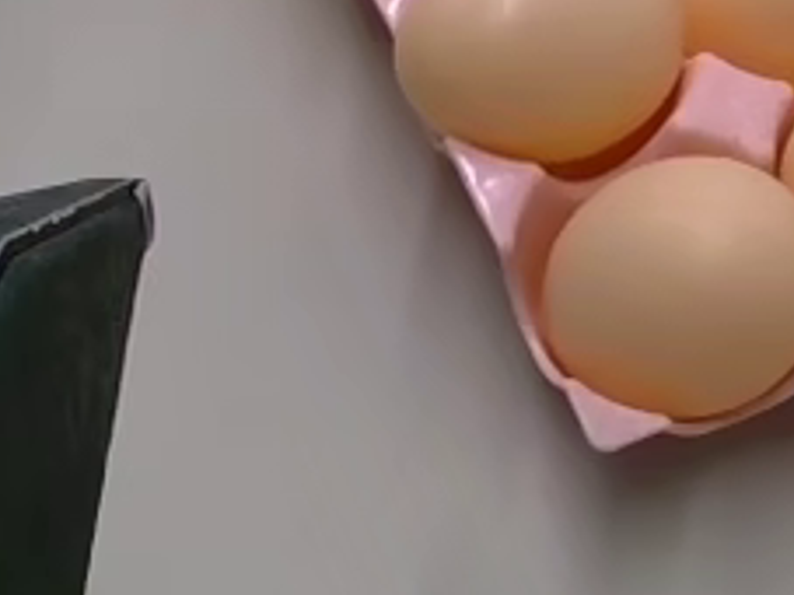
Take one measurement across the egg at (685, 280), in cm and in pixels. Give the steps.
Physical size ≈ 3.9 cm
Edge pixels: (685, 159), (685, 418)
Apparent size = 418 − 159 = 259 px
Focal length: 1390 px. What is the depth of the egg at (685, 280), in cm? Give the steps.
Distance = focal length × physical size ÷ apparent size = 1390 × 3.9 ÷ 259 = 20.9 cm
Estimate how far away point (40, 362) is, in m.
0.077
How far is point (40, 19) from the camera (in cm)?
28.5
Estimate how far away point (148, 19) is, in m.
0.287
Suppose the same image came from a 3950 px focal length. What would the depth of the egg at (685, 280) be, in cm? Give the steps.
Distance = focal length × physical size ÷ apparent size = 3950 × 3.9 ÷ 259 = 59.5 cm
